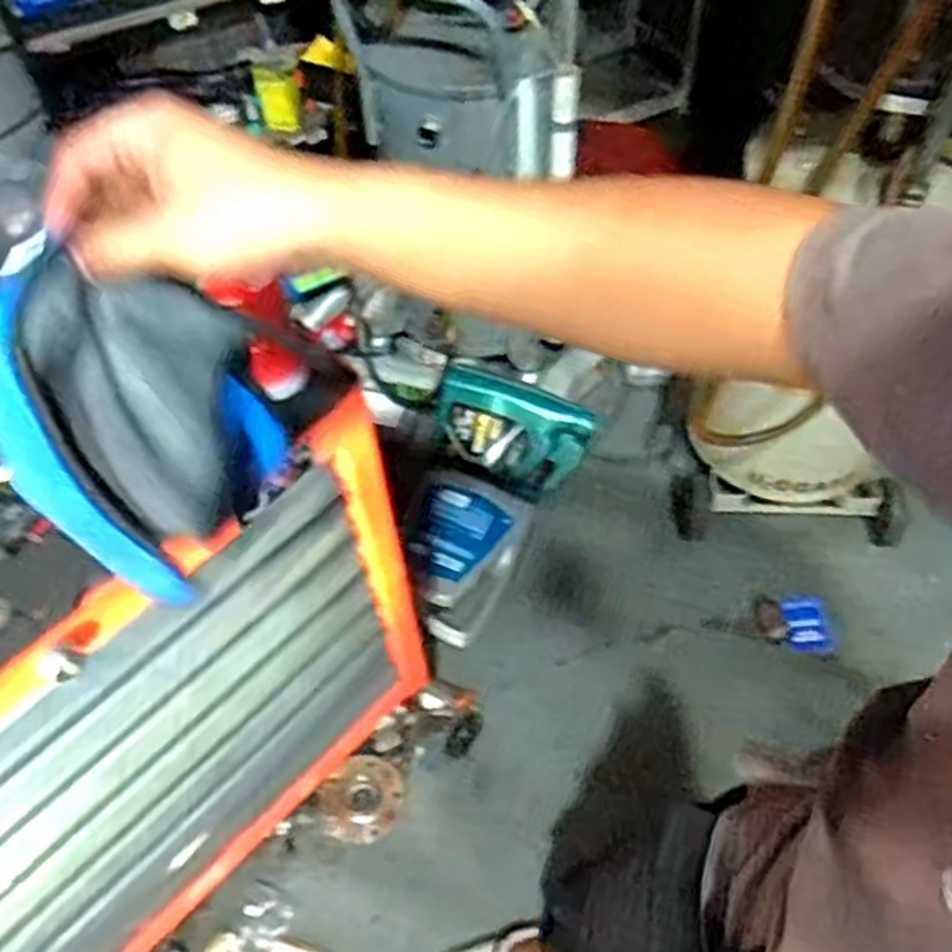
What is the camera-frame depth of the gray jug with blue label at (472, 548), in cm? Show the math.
Edges: (492, 484), (428, 633)
Physical size across the view ≈ 29.2 cm
Size in pixels = √((492 − 428)² + (633 − 484)²) = 162 px
Focal length ≈ 910 px
Depth = focal length × physical size / size in pixels = 910 × 29.2 / 162 = 164.0 cm
